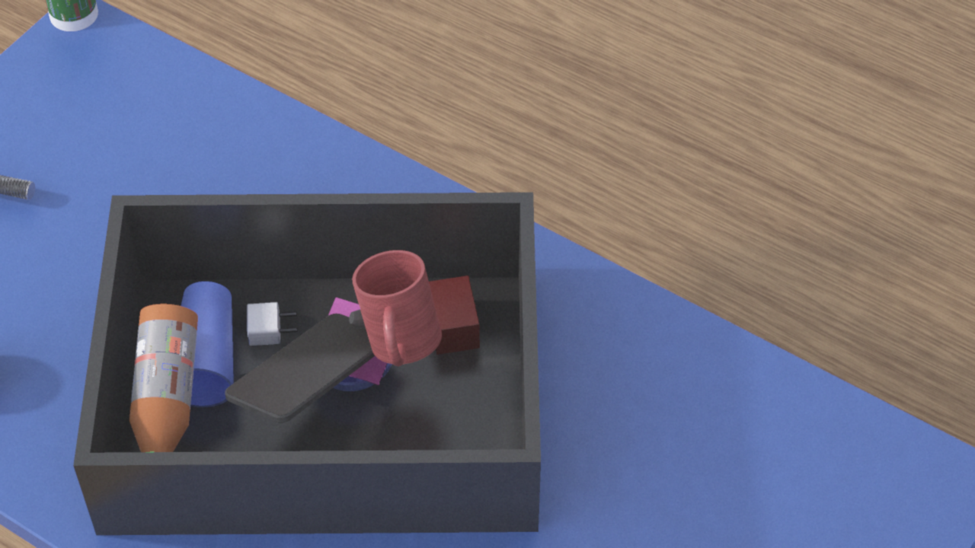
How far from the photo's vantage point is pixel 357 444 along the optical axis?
71.05 inches

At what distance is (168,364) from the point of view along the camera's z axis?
5.670 feet

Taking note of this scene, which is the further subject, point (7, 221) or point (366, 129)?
point (366, 129)

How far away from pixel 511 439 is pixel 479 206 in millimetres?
222

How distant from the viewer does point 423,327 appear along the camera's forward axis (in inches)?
68.26

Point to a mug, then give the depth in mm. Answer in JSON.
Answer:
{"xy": [397, 307], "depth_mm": 1708}

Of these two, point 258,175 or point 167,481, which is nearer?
point 167,481

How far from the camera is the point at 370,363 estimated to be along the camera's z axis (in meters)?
1.811

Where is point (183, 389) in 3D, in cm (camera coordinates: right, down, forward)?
(-27.2, 10.3, 173.0)

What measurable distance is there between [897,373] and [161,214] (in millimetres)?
1229

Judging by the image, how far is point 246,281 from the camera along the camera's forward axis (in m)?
1.920

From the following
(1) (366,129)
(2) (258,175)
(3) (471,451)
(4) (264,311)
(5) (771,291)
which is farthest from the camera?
(1) (366,129)

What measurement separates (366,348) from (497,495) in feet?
0.620

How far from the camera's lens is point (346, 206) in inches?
72.13

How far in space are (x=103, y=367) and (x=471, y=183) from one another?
48.10 inches

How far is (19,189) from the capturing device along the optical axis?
1.965m

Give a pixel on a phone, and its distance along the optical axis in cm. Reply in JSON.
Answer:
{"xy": [303, 370], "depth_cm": 175.1}

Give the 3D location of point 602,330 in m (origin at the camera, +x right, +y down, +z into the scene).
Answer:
(0.112, 0.055, 1.886)

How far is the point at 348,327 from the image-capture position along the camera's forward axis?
1805mm
